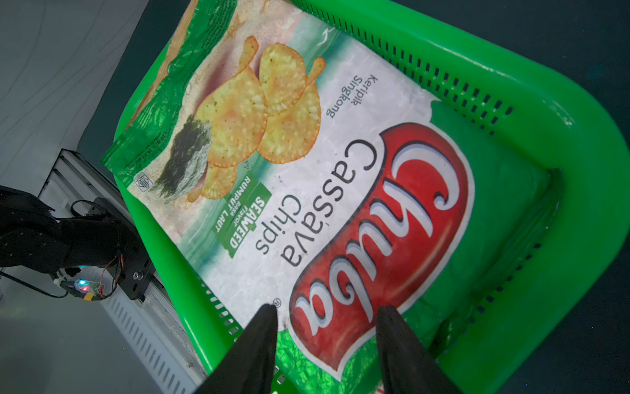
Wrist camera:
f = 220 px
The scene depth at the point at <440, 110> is 13.2 centimetres.
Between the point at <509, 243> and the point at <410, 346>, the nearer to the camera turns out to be the point at <410, 346>.
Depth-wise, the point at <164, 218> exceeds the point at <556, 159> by 4.7 centimetres.
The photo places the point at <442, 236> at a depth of 12.0 centimetres.
